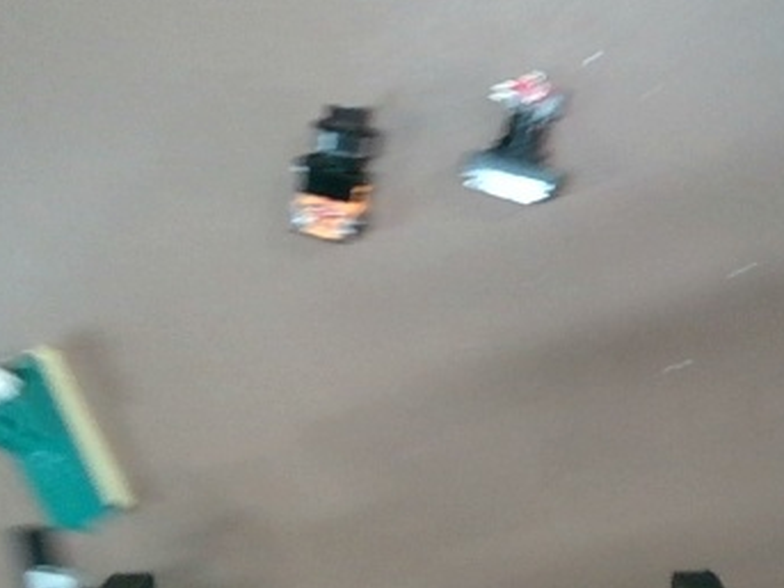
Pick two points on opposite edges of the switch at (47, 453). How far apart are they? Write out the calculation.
Actual size ≈ 12.2 cm
Endpoints: (1, 364), (85, 527)
Size in the image = sqrt((85 - 1)^2 + (527 - 364)^2) = 183 px
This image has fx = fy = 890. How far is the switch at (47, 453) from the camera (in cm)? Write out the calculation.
Distance = focal length * actual size / size in the image = 890 * 12.2 / 183 = 59.3 cm
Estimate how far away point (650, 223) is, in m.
0.50
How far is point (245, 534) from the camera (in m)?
0.60
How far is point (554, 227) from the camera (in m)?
0.51
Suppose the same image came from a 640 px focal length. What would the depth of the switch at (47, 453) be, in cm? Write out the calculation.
Distance = focal length * actual size / size in the image = 640 * 12.2 / 183 = 42.7 cm
